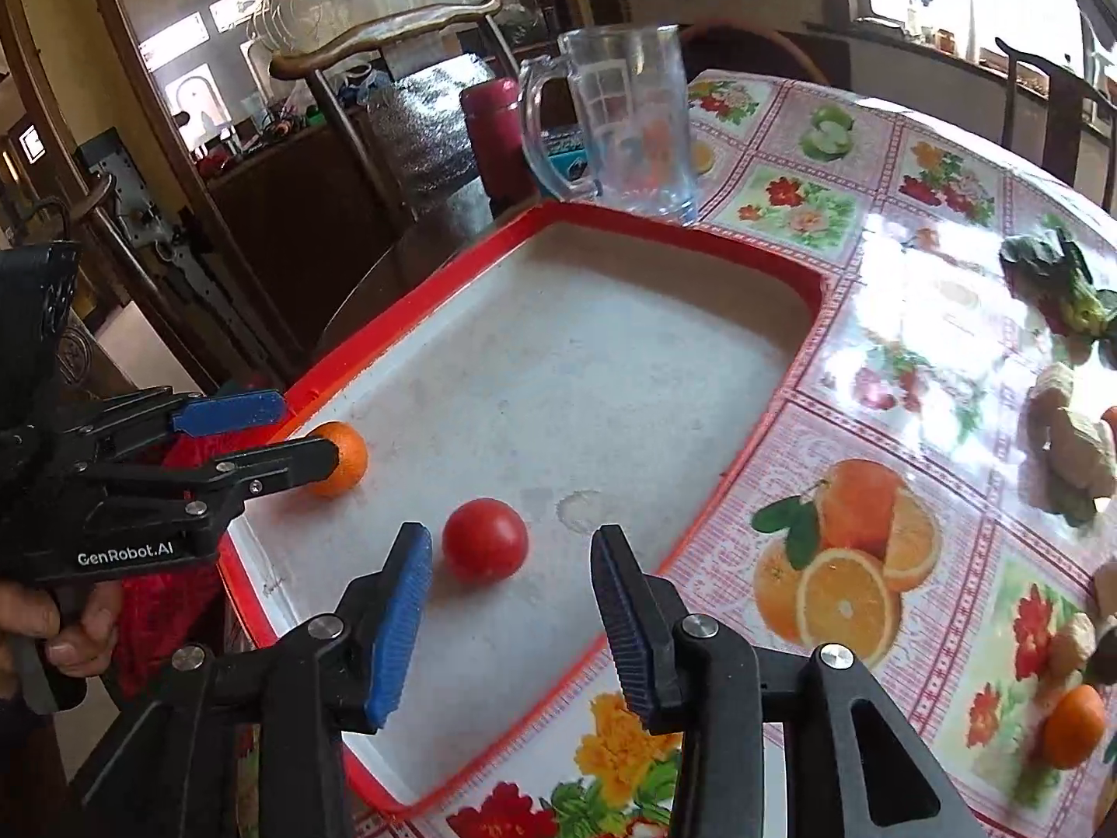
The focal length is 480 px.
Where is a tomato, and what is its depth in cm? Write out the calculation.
Location: (484, 539)
Endpoints: (471, 500), (498, 582)
Span in the image = sqrt((498 - 471)**2 + (582 - 500)**2) = 86 px
Actual span ~ 3.2 cm
Distance = focal length * actual span / span in the image = 480 * 3.2 / 86 = 17.9 cm
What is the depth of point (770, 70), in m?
1.12
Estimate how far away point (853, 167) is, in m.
0.29
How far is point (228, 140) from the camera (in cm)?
95.3
